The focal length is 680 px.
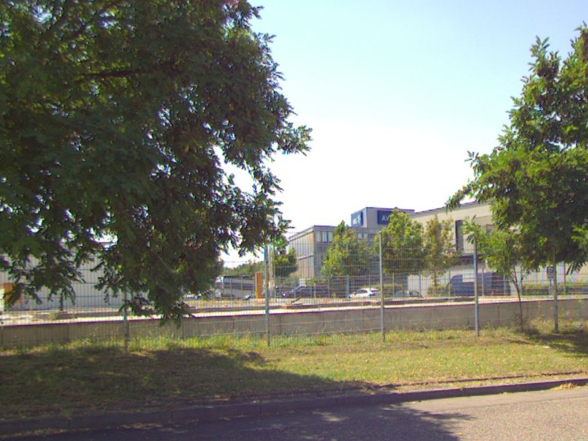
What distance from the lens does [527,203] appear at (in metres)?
16.0

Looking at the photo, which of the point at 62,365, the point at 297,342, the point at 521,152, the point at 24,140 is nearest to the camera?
the point at 24,140

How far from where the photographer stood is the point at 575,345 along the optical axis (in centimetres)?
1373

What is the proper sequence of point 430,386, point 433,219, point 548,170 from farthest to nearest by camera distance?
point 433,219
point 548,170
point 430,386

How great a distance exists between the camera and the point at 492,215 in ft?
51.4

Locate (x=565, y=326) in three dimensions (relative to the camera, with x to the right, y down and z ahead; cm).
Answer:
(666, 246, 1598)

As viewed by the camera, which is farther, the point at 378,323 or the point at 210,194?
the point at 378,323

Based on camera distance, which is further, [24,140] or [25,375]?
[25,375]

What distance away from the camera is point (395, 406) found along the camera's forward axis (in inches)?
330

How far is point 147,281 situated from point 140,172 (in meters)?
2.25

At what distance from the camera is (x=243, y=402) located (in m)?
7.93

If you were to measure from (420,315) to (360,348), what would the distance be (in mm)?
3447

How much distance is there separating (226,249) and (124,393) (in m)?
2.55

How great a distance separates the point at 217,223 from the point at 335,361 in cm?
323

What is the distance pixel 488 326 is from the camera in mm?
16199

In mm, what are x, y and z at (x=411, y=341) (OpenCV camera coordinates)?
(2407, 2385, 13568)

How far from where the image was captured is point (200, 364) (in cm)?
1060

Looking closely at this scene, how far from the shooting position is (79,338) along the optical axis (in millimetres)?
11966

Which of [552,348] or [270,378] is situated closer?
[270,378]

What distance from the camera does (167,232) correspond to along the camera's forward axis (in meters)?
9.02

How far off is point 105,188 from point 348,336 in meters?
8.73

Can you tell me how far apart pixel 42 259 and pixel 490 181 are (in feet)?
29.6

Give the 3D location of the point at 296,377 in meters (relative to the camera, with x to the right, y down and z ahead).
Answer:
(0.04, 2.17, 9.68)
